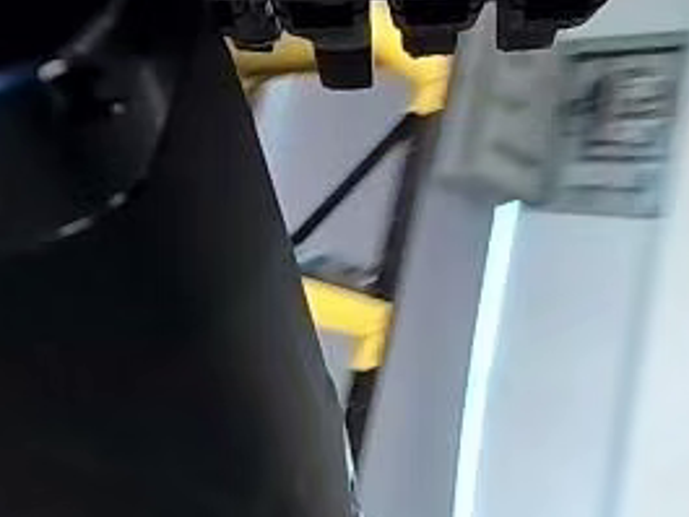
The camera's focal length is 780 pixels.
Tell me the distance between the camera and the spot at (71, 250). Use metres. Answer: 0.063 meters.
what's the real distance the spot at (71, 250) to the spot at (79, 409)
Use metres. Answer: About 0.016 meters apart.
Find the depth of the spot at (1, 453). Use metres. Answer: 0.072 meters or so.
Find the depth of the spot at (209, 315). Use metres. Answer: Maybe 0.070 meters.
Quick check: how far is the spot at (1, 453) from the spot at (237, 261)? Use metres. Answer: Straight line: 0.027 meters.
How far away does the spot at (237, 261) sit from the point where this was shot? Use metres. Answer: 0.072 meters or so.
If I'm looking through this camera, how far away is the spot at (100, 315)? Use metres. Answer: I'd estimate 0.066 meters.
